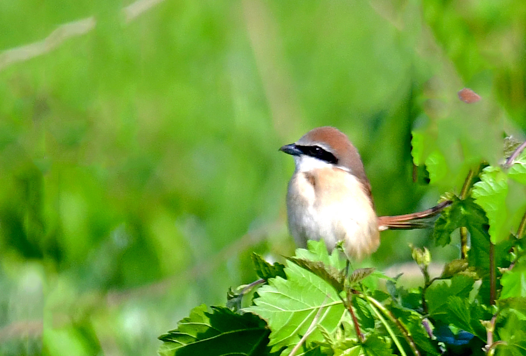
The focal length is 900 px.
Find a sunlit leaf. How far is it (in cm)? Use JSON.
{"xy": [493, 200], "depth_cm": 42.2}
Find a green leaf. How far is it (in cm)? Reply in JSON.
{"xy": [472, 225], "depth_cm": 44.9}
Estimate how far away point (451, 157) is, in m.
0.45
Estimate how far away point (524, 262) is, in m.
0.43
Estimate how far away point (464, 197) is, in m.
0.45
